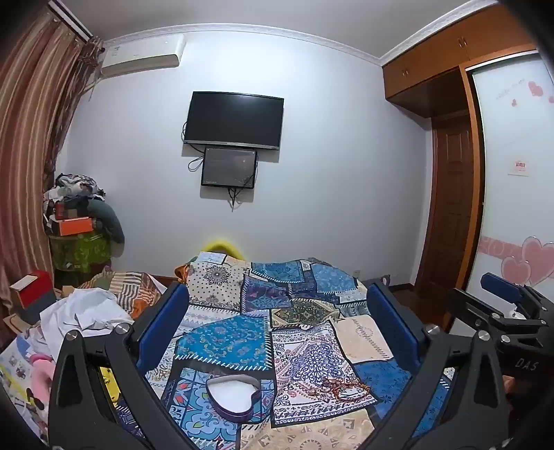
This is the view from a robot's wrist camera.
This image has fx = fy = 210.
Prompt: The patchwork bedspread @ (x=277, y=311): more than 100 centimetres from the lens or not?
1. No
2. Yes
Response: 1. No

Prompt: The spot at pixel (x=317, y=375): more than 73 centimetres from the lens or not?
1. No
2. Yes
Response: 1. No

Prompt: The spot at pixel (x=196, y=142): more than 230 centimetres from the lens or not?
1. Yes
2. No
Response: 2. No

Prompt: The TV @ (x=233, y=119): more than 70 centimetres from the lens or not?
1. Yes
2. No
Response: 1. Yes

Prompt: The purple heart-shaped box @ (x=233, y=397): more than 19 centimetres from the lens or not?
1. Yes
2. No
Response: 1. Yes

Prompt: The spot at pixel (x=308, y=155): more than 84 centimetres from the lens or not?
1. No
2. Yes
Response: 2. Yes

